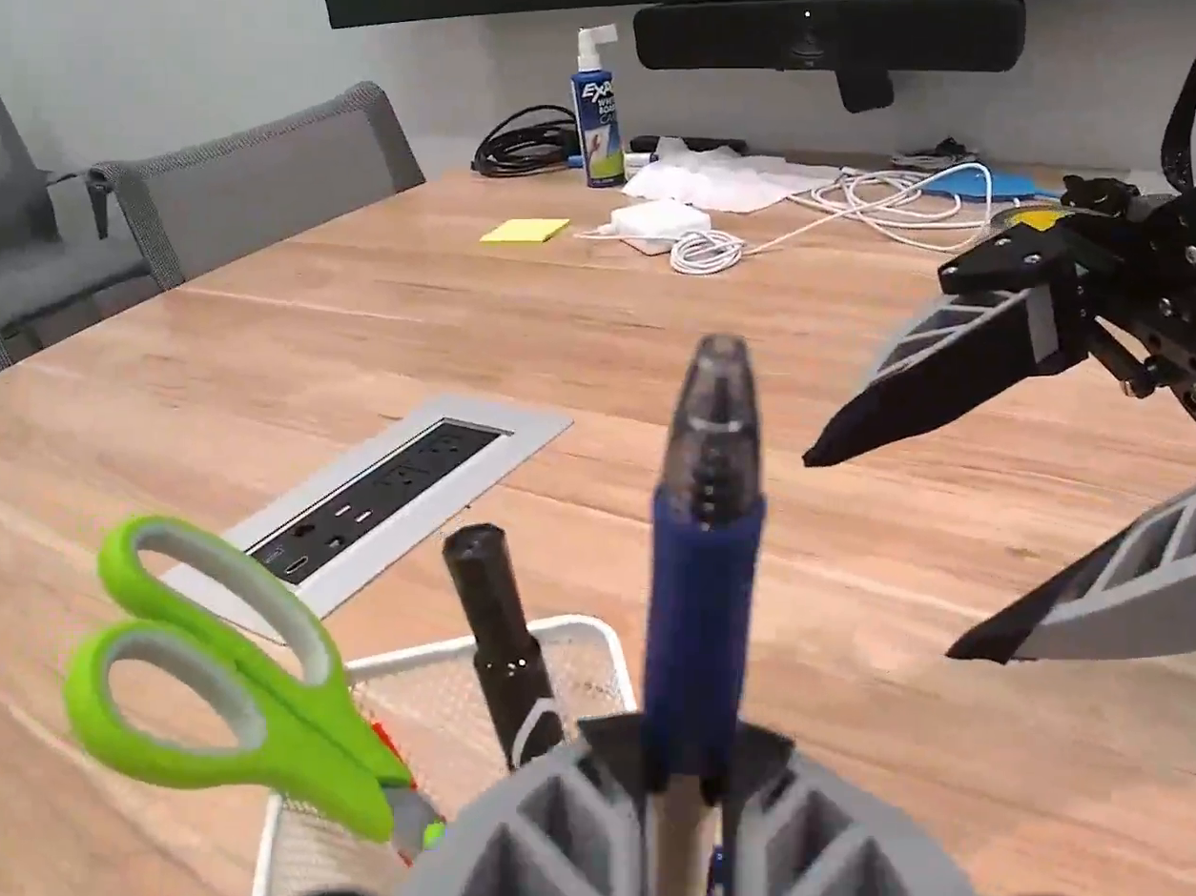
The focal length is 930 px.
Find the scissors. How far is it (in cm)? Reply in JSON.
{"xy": [304, 741], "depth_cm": 22.8}
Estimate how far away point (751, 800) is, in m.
0.10
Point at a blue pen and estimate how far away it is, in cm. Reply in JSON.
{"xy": [711, 498], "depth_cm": 8.3}
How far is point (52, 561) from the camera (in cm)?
52.6
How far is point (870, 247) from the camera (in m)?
0.88
